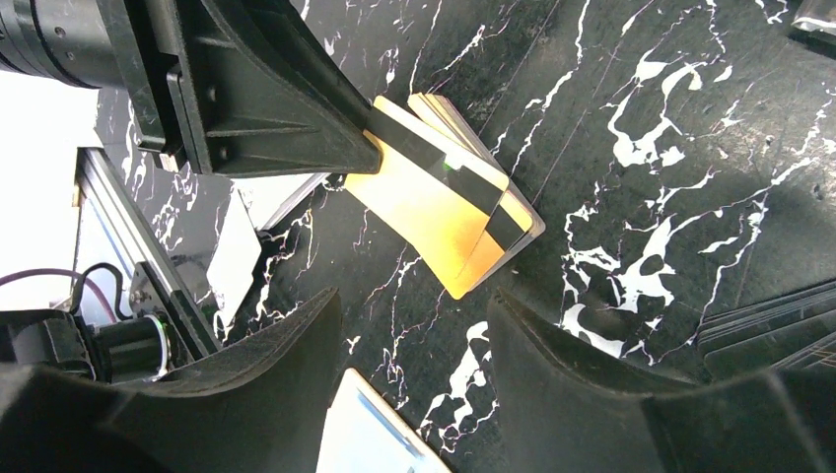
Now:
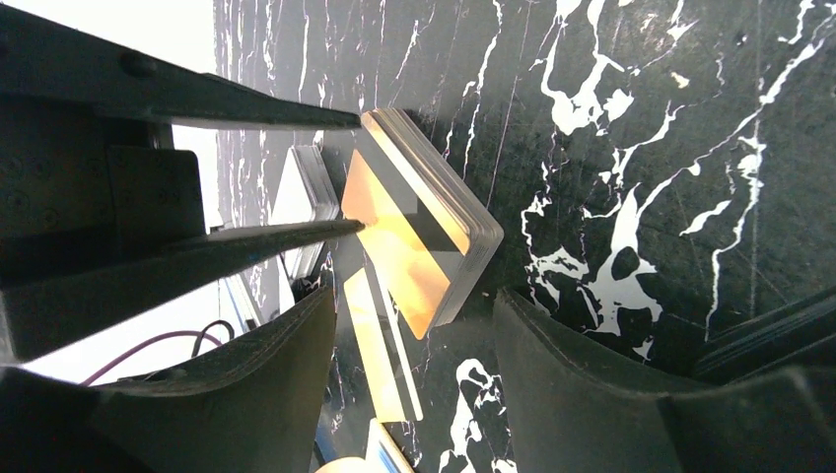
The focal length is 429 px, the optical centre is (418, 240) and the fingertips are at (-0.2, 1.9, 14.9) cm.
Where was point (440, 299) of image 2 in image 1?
[485, 271]
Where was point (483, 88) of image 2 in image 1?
[549, 108]
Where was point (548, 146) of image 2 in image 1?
[604, 170]
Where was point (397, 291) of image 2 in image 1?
[436, 260]
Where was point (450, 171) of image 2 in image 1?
[498, 167]
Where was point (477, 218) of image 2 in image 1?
[530, 214]
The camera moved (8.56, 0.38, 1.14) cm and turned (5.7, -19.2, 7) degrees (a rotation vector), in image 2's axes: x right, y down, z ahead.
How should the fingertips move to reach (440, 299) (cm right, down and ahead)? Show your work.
In image 1: (485, 271)
Lens distortion: small
Corrected for the turn = (485, 271) rotated by (-5.7, 19.2, -7) degrees = (655, 302)
Disparity in x = 655 - 440 = 215 px
Pixels from centre = 655 - 418 = 237 px
Depth = (focal length × move right - pixels from centre × move ahead) / disparity = (429 × 8.56 - 237 × 1.14) / 215 = (3672.24 - 270.18) / 215 = 3402.06 / 215 = 15.8 cm
Right of the camera = (x - centre x) × depth / focal length = (440 - 418) × 15.8 / 429 = 0.8 cm
Down from the camera = (y - centre y) × depth / focal length = (299 - 240) × 15.8 / 429 = 2.2 cm
Offset = (right, down, depth) - fingertips = (0.8, 2.2, 15.8) - (-0.2, 1.9, 14.9) = (1.0, 0.3, 0.9) cm
Between the fingers? yes
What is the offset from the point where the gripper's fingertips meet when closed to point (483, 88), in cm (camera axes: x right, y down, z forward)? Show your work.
In image 1: (549, 108)
Lens distortion: small
Corrected for the turn = (549, 108) rotated by (-5.7, 19.2, -7) degrees = (705, 109)
Disparity in x = 705 - 483 = 222 px
Pixels from centre = 705 - 418 = 287 px
Depth = (focal length × move right - pixels from centre × move ahead) / disparity = (429 × 8.56 - 287 × 1.14) / 222 = (3672.24 - 327.18) / 222 = 3345.06 / 222 = 15.1 cm
Right of the camera = (x - centre x) × depth / focal length = (483 - 418) × 15.1 / 429 = 2.3 cm
Down from the camera = (y - centre y) × depth / focal length = (88 - 240) × 15.1 / 429 = -5.4 cm
Offset = (right, down, depth) - fingertips = (2.3, -5.4, 15.1) - (-0.2, 1.9, 14.9) = (2.5, -7.3, 0.2) cm
Between the fingers? no
